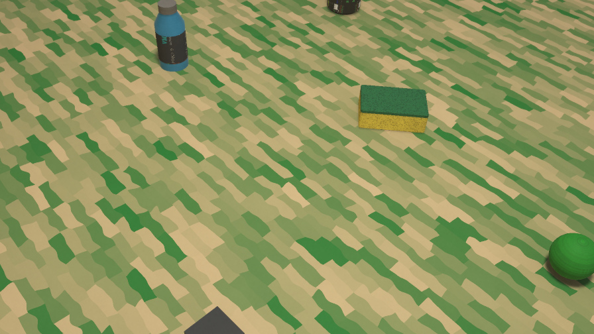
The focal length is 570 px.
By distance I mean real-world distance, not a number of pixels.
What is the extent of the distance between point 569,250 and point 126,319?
520 mm

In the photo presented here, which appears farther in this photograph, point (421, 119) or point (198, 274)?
point (421, 119)

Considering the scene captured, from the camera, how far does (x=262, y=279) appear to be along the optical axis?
690mm

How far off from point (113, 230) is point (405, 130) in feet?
1.507

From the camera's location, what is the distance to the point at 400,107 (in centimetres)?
88.8

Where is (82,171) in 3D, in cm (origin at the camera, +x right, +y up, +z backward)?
(-30.2, -0.6, -80.8)

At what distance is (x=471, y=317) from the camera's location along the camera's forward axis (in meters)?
0.665

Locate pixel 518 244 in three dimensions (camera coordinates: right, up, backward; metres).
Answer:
(0.288, -0.101, -0.747)

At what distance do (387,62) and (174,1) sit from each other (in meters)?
0.388

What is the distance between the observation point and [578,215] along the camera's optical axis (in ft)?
2.589

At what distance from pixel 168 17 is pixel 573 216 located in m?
0.681

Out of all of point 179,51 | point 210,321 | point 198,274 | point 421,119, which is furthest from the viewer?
point 179,51

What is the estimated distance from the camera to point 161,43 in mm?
956

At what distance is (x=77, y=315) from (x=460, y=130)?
2.018ft

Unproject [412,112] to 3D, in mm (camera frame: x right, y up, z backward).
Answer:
(177, 83, -878)

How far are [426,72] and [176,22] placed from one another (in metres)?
0.442

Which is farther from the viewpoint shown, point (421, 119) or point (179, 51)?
point (179, 51)

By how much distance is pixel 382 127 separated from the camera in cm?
89.9

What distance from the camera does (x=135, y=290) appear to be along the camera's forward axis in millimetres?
671

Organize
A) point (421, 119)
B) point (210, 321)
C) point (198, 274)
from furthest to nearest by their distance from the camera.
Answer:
point (421, 119) > point (198, 274) > point (210, 321)

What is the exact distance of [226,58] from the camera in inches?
40.47

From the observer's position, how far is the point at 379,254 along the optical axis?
0.726 m
